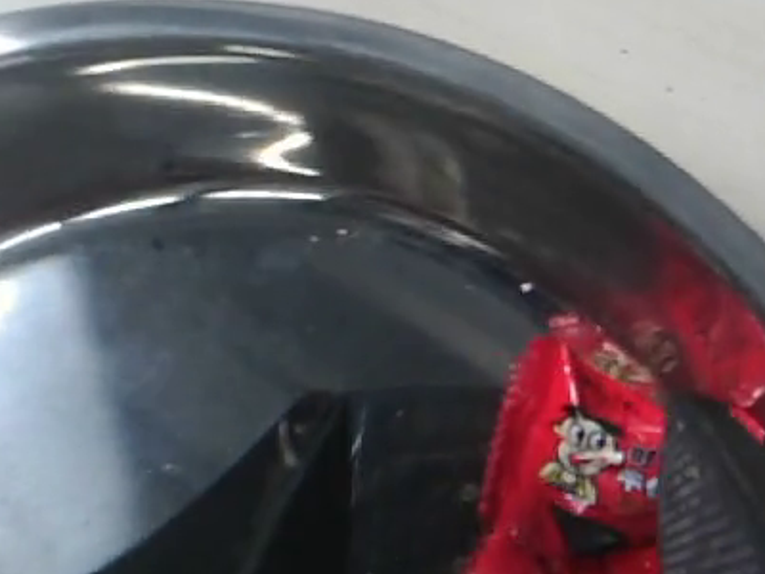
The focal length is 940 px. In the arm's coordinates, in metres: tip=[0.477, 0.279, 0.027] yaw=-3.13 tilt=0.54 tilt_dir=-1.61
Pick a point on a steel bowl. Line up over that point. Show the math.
Steel bowl: at (480, 77)
Going straight down, the gripper lands at: (502, 444)
Gap right in the image ~ -0.004 m
Gap up in the image ~ 0.054 m
Image right, in the arm's axes = (cos(yaw), sin(yaw)) = (cos(-3.13), sin(-3.13)) = (-1.000, -0.012)
Image up, in the arm's axes = (-sin(yaw), cos(yaw)) = (0.012, -1.000)
Move = gap right * image right + gap up * image up = -0.004 * (-1.000, -0.012) + 0.054 * (0.012, -1.000) = (0.005, -0.054) m
Goal = tip + move = (0.477, 0.279) + (0.005, -0.054) = (0.482, 0.225) m
Length of the move = sqrt(0.005**2 + (-0.054)**2) = 0.054 m
Lined up to begin with (within 0.02 m)? 0.054 >= 0.02, so no
